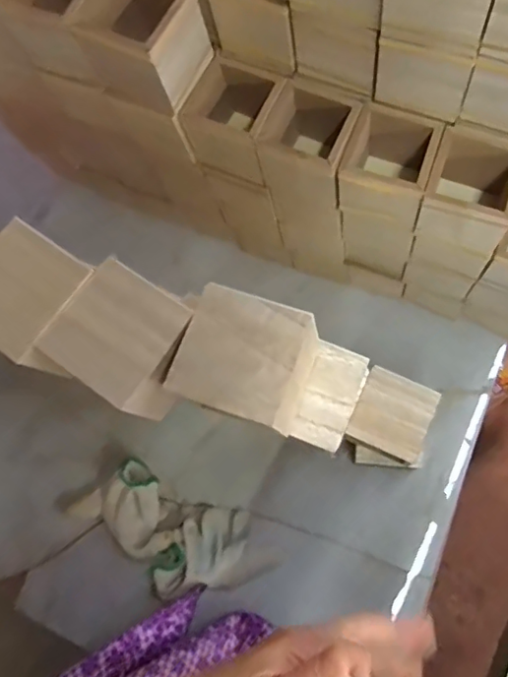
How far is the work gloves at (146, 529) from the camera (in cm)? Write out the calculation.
Edge pixels: (67, 508), (228, 584)
True size ≈ 25.3 cm
Size in pixels = sqrt((228 - 67)^2 + (584 - 508)^2) = 178 px
Focal length ≈ 550 px
Depth = focal length * true size / size in pixels = 550 * 25.3 / 178 = 78.2 cm
